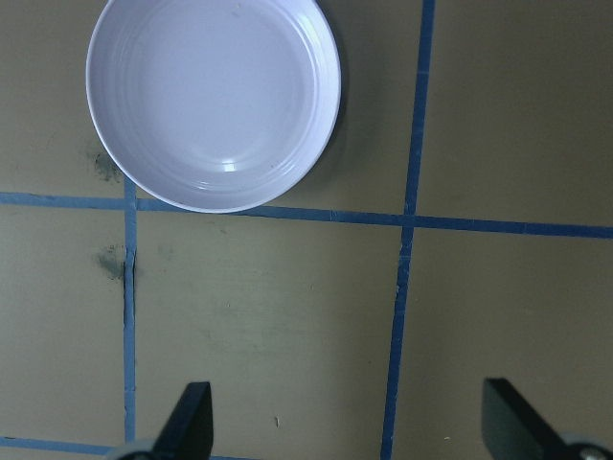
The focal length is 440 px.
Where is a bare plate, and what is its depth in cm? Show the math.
Location: (210, 97)
Opposite edges: (88, 106), (339, 106)
Apparent span = 339 − 88 = 251 px
Physical span ≈ 19.7 cm
Distance = focal length × physical span / apparent span = 440 × 19.7 / 251 = 34.5 cm
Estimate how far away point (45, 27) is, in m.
0.366
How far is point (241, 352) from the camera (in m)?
0.402
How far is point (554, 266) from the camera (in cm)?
37.8
